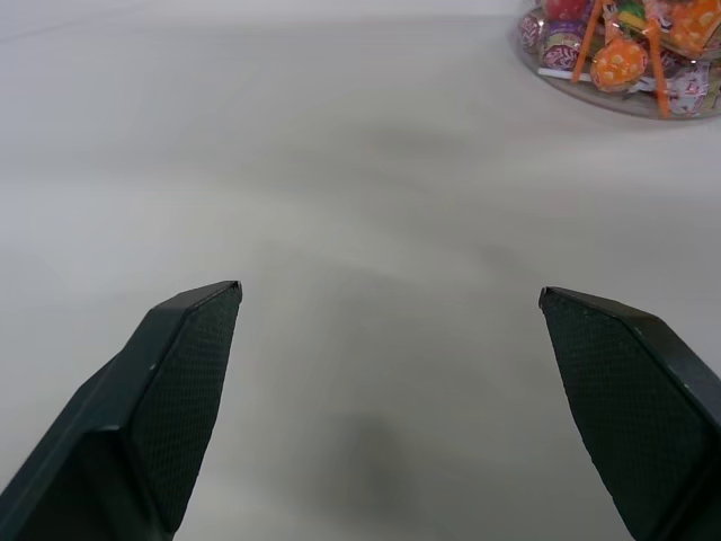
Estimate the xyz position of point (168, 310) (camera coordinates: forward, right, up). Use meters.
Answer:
(0.074, -0.032, -0.007)

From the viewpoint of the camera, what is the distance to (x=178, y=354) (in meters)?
0.068

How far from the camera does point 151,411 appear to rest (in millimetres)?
61

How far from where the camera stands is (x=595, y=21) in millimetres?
215

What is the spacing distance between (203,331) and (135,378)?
0.018 meters

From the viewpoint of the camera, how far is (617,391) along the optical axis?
72 millimetres

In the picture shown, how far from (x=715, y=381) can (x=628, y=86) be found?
20.9 cm

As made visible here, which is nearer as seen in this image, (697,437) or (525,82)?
(697,437)

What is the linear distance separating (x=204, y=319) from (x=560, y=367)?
0.234 ft

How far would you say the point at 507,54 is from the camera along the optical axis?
262 mm

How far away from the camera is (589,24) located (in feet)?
0.711

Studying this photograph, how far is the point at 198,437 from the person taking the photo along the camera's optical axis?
75mm

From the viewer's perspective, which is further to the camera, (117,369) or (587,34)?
(587,34)

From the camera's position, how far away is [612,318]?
0.076m

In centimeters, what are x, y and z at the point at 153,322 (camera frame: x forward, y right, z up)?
(7.1, -3.3, -0.8)

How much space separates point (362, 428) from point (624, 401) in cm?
6.0

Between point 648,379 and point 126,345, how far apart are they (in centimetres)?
7.8

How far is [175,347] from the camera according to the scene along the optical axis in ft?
0.219

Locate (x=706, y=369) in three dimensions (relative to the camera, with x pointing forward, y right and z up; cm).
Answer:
(6.3, 5.0, -1.4)

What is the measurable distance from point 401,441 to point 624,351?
5.7 cm
